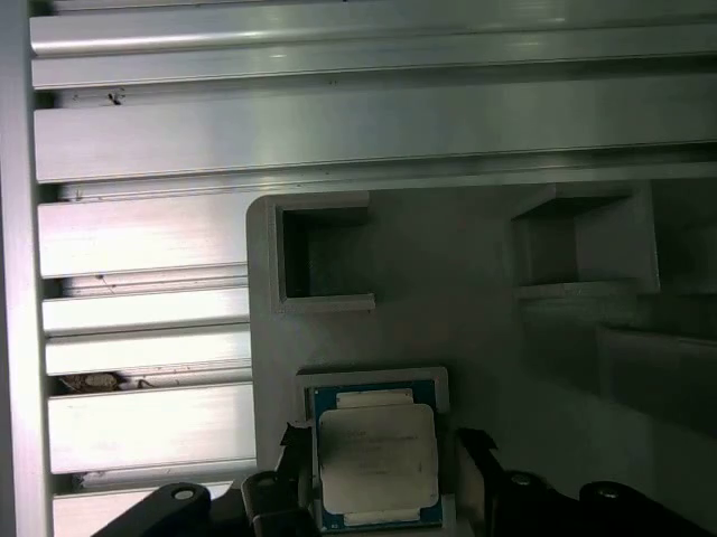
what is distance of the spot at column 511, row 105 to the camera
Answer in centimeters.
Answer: roughly 19.1 cm
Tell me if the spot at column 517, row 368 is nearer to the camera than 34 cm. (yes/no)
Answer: yes
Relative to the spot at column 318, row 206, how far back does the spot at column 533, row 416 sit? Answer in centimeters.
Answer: roughly 3.6 cm
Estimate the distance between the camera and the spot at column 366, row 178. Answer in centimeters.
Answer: roughly 18.9 cm
